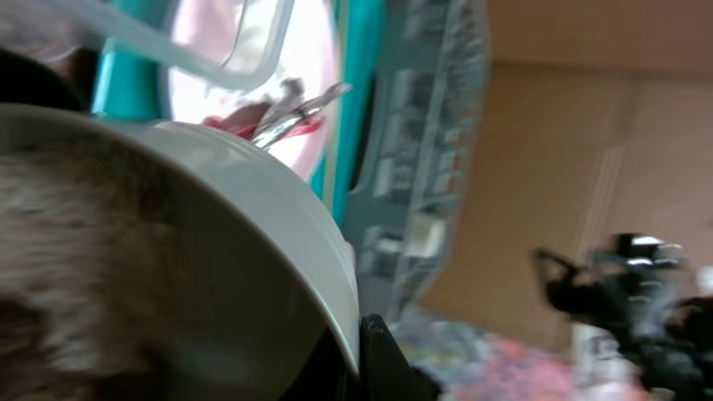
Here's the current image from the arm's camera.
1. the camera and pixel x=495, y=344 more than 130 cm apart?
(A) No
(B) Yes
A
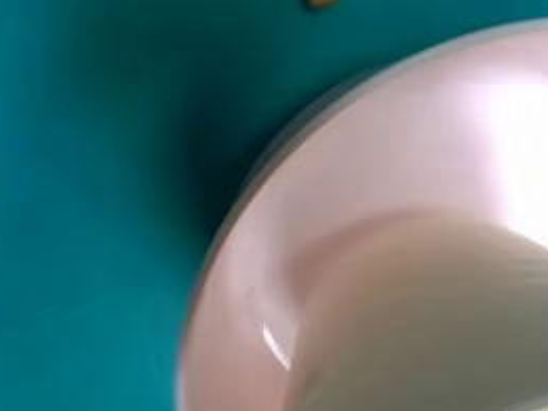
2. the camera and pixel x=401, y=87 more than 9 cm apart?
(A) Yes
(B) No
A
